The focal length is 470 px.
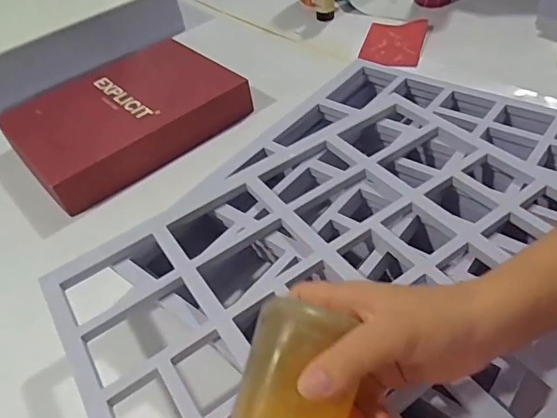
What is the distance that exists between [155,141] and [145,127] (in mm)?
24

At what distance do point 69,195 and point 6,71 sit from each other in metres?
0.322

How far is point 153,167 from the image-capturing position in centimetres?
64.6

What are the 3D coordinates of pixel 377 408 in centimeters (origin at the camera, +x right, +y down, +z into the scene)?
(5.6, 11.4, 26.4)

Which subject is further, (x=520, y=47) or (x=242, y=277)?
(x=520, y=47)

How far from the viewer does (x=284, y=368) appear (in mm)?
240

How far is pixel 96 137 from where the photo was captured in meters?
0.636

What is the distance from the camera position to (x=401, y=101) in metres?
0.541

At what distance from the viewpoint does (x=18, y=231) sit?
0.596m

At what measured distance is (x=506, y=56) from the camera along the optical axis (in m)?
0.702

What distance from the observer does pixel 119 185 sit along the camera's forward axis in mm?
628

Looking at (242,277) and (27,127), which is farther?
(27,127)

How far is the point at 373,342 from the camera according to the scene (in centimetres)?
22.9

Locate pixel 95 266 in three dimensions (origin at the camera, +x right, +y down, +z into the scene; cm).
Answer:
(-16.7, 5.2, 43.6)

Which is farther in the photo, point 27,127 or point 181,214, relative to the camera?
point 27,127

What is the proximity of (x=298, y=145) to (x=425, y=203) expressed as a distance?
0.165 meters

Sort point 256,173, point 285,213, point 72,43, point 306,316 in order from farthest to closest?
point 72,43 > point 256,173 > point 285,213 > point 306,316

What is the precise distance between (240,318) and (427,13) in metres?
0.732

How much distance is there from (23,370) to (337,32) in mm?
710

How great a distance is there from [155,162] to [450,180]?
392mm

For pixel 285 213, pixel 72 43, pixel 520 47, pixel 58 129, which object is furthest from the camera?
pixel 72 43

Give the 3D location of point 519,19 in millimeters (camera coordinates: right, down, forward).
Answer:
(409, -321, 776)

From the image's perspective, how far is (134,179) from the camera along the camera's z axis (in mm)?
636
